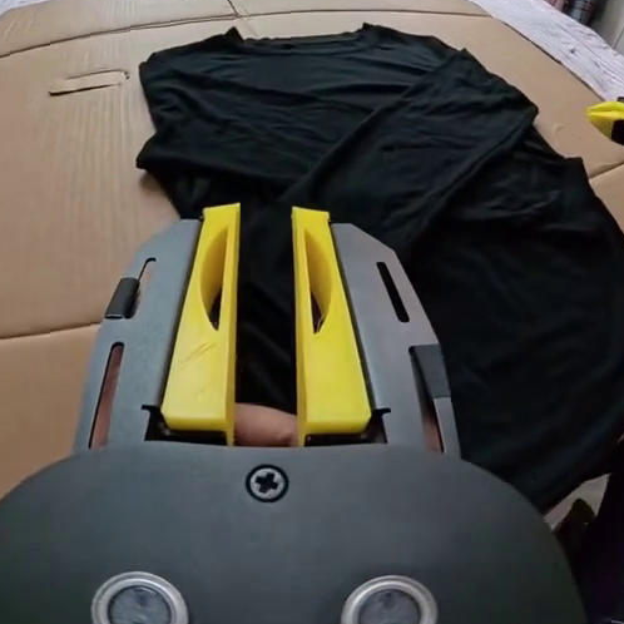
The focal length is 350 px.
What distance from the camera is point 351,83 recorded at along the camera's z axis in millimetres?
511

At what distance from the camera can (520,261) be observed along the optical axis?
417 millimetres

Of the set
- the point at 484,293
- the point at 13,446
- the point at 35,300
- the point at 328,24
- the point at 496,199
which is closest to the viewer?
the point at 13,446

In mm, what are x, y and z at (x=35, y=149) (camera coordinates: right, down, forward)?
(-398, -212, 364)

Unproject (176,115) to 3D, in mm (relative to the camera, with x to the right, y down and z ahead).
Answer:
(-187, -267, 409)

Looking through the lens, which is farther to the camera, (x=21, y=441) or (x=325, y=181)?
(x=325, y=181)

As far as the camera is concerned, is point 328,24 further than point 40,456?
Yes

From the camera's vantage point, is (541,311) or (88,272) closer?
(88,272)

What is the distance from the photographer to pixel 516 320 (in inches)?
15.26

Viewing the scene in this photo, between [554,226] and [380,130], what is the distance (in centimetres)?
29.3

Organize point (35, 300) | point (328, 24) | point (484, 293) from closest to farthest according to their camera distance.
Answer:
point (35, 300) → point (484, 293) → point (328, 24)

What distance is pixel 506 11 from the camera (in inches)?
39.03

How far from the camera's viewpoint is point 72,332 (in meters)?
0.295

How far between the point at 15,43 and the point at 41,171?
0.540m

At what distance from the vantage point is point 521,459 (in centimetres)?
32.8

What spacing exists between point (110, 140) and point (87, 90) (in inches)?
6.51

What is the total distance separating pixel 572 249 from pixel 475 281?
19.4cm

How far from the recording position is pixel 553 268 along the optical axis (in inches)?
16.63

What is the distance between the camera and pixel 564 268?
0.424m

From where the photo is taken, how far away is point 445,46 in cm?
63.5

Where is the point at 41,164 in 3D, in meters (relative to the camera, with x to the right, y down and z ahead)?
(-0.371, -0.182, 0.359)

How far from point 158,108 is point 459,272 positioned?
45.9cm

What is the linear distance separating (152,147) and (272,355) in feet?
0.962
